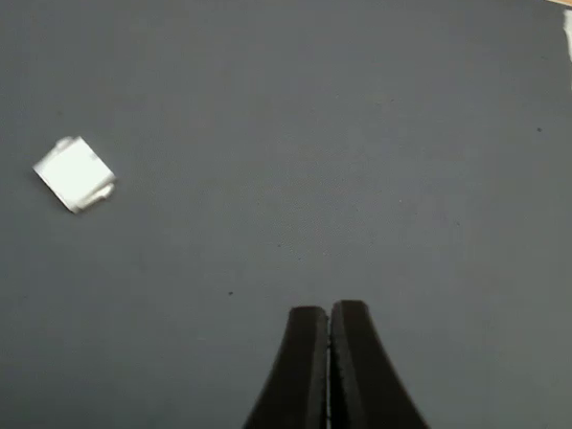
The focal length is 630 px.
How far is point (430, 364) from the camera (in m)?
0.290
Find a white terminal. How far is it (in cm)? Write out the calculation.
Position in the image: (75, 175)
Opposite edges: (52, 149), (98, 200)
Span in the image = √((98 − 52)² + (200 − 149)²) = 69 px
True span ≈ 3.1 cm
Distance = focal length × true span / span in the image = 630 × 3.1 / 69 = 28.3 cm
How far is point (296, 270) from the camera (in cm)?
29.3
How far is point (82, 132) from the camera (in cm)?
29.6
